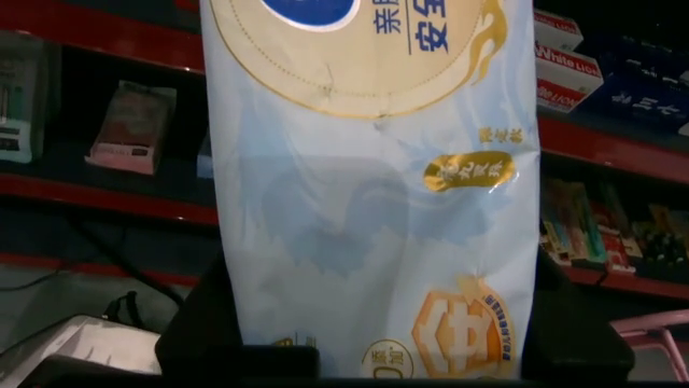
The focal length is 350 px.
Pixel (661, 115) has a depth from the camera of 44.5 centimetres.
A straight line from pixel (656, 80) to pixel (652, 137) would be 7.4 centimetres long.
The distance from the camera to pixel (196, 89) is 80.6 centimetres.
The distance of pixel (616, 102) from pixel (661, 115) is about 7.4 centimetres.
